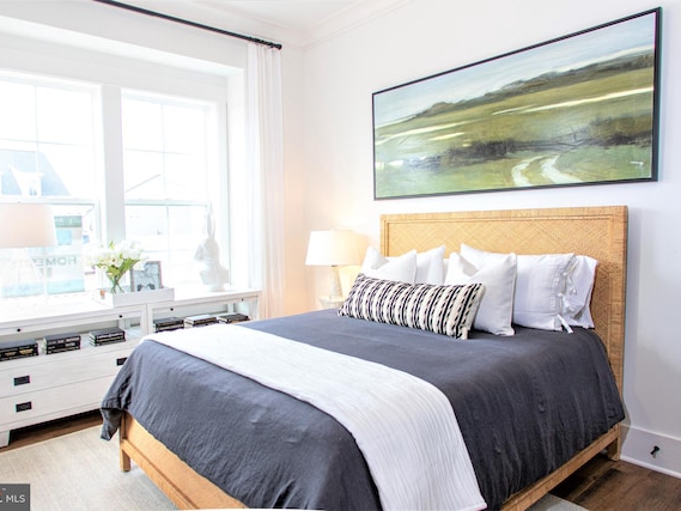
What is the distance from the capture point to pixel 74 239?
3.52m

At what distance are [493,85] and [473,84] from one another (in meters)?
0.15

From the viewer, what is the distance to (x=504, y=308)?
2355 mm

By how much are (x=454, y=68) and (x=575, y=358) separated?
1938 millimetres

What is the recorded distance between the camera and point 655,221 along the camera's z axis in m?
2.37

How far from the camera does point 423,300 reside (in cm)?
244

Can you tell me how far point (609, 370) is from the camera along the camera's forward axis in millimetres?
2370

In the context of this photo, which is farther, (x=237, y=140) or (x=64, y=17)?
(x=237, y=140)

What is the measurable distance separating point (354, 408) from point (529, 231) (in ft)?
5.84

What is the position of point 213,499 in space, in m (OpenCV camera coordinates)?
(-0.44, 0.85, 1.69)

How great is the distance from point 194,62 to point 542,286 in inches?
121

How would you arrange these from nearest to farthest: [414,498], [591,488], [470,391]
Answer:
1. [414,498]
2. [470,391]
3. [591,488]

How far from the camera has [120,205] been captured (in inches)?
144

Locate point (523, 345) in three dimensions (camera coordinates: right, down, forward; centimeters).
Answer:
(79, 39, 211)

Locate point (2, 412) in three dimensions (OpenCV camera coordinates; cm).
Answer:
(-191, 89, 270)

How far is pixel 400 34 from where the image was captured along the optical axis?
3.47 metres

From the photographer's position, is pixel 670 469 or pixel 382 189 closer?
pixel 670 469

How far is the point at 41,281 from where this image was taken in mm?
3326

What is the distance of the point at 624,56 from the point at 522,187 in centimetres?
79

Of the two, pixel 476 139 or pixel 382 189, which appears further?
pixel 382 189

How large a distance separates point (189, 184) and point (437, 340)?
282 cm

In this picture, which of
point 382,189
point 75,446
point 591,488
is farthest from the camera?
point 382,189

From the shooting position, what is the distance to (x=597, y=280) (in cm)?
250
